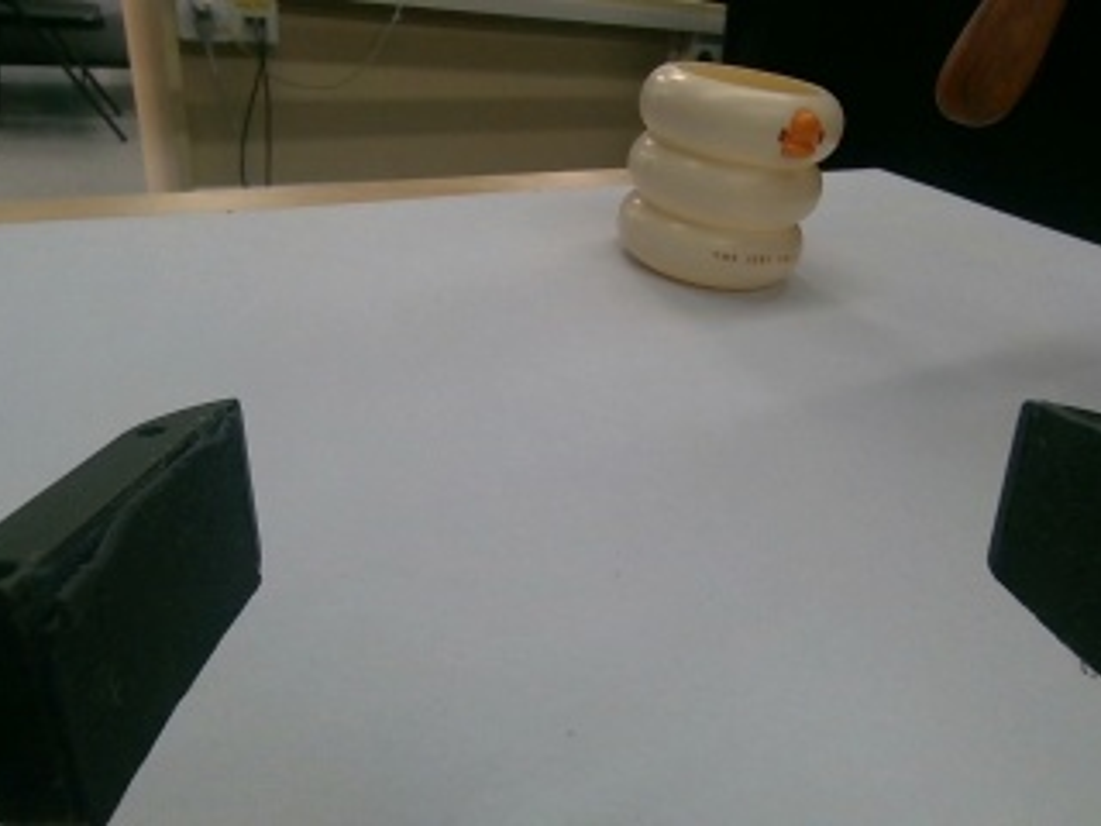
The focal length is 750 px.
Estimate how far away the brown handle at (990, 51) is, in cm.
27.1
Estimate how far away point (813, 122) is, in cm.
34.6
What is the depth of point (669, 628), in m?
0.20
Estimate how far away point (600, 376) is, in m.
0.30
